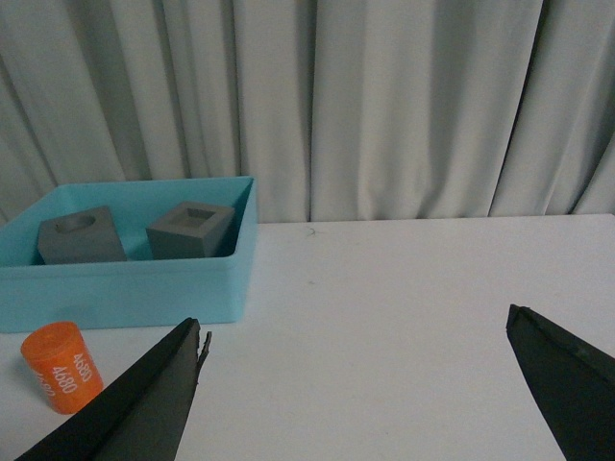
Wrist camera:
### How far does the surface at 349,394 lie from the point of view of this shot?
About 384 mm.

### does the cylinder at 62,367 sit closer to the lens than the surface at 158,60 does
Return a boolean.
True

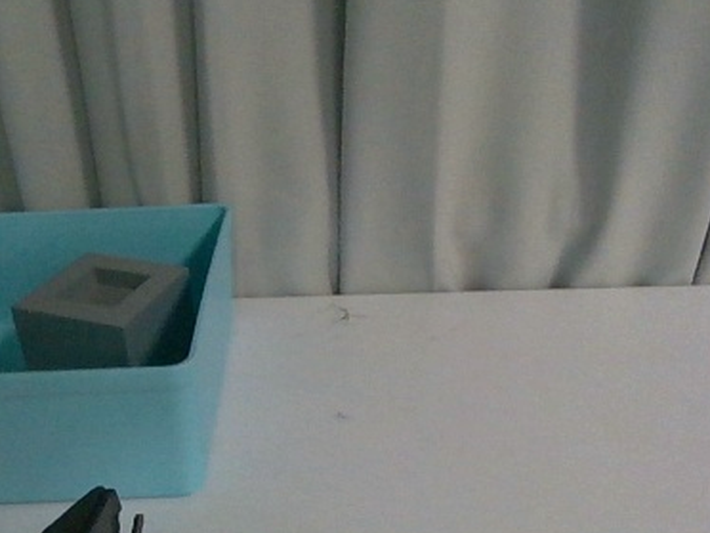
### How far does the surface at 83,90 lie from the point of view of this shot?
About 602 mm.

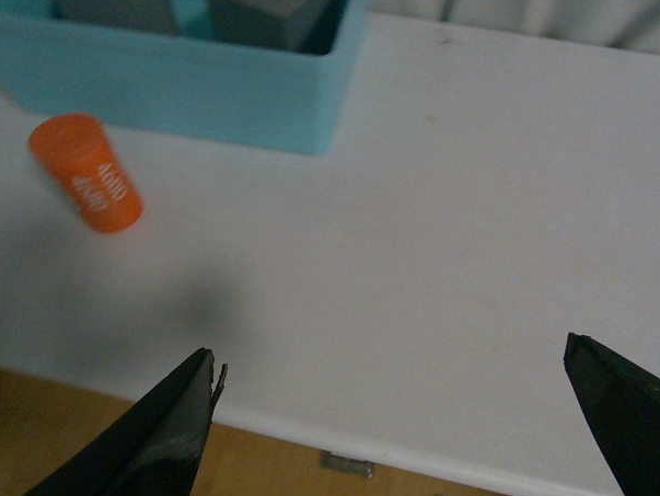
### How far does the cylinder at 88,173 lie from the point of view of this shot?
About 290 mm.

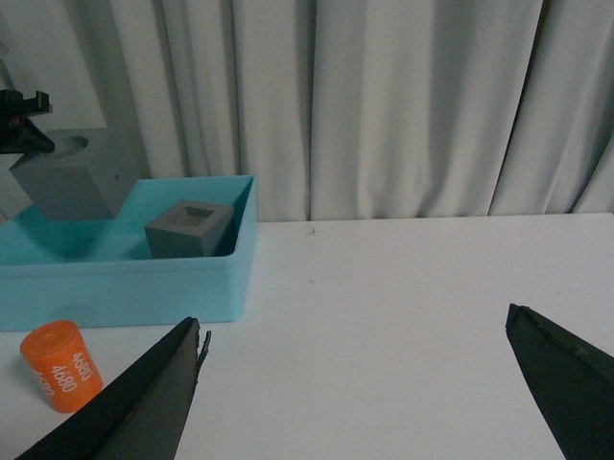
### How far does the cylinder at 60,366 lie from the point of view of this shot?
About 339 mm.

